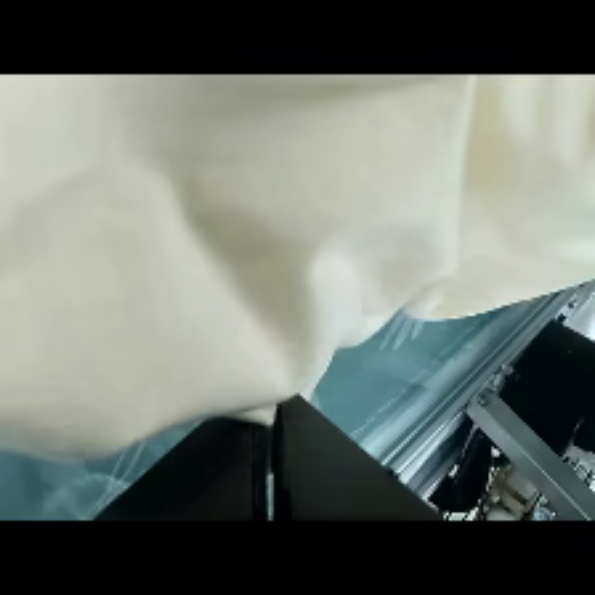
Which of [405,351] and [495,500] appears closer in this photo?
[405,351]

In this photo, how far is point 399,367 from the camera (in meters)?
0.381

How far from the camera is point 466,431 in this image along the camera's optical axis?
0.609m

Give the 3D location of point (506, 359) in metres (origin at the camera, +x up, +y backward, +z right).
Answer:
(-0.046, -0.564, 0.202)

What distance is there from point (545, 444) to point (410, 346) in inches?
9.10

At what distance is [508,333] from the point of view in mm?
545

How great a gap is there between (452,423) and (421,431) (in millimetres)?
72

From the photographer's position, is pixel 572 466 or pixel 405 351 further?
pixel 572 466

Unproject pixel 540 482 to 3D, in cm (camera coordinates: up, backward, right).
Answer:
(-14.0, -51.2, 21.1)

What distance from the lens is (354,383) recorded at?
338 millimetres

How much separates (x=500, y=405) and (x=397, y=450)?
0.137 metres

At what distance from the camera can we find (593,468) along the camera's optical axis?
52.9cm

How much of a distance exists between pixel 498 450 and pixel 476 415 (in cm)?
6.4

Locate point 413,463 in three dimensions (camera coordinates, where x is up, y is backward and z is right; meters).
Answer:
(-0.130, -0.532, 0.113)

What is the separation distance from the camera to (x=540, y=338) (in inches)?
23.38

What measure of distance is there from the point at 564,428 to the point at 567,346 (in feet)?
0.258

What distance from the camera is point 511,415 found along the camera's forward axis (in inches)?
21.60

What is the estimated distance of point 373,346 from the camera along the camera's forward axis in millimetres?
328

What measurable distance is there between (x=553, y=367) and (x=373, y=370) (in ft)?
0.980

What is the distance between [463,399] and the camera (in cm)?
53.0
